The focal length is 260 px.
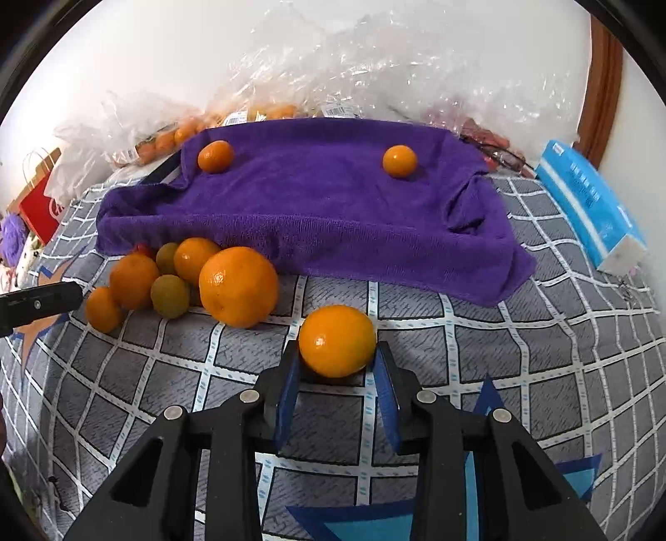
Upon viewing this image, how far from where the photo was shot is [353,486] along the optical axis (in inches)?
3.28

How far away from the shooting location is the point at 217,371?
118 mm

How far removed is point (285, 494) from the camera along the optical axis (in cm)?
7.9

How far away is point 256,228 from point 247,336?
0.198ft

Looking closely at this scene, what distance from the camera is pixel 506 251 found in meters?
0.121

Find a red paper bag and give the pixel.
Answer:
[40, 208]

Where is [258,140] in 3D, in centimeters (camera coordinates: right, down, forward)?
(-9.8, -17.7, 27.2)

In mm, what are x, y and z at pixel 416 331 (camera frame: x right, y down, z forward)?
(41, 26, 128)

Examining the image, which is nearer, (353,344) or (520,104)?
(353,344)

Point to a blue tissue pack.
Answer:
[591,212]

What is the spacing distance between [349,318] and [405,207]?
0.403ft

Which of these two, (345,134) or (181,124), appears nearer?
(345,134)

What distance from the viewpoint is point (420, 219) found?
0.594ft

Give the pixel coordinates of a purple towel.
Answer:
(316, 212)

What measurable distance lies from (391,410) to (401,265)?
0.082 metres

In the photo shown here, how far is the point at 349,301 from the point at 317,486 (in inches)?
3.83

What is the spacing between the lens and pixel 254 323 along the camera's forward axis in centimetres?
12.5

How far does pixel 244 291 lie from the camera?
115mm

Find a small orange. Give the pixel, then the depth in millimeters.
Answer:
[337, 340], 100 millimeters

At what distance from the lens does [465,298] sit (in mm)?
135

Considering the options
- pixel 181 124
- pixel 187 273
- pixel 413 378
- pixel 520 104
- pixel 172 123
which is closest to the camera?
pixel 413 378
